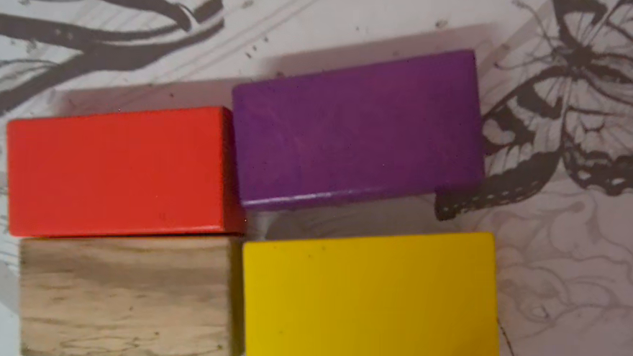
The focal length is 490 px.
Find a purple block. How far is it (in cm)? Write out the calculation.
Position in the image: (375, 131)
Edges: (236, 148), (480, 117)
Size in the image = √((480 - 236)² + (148 - 117)²) = 246 px
Real size ≈ 5.9 cm
Distance = focal length · real size / size in the image = 490 · 5.9 / 246 = 11.8 cm
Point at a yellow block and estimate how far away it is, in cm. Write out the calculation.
Position in the image: (370, 305)
Edges: (245, 310), (496, 301)
Size in the image = √((496 - 245)² + (310 - 301)²) = 251 px
Real size ≈ 5.9 cm
Distance = focal length · real size / size in the image = 490 · 5.9 / 251 = 11.5 cm
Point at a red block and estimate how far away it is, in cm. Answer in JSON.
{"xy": [126, 173], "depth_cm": 12.4}
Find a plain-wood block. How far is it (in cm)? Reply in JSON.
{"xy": [116, 299], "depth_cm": 12.5}
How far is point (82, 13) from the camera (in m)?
0.142
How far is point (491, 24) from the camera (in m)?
0.125
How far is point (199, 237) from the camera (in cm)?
12.2
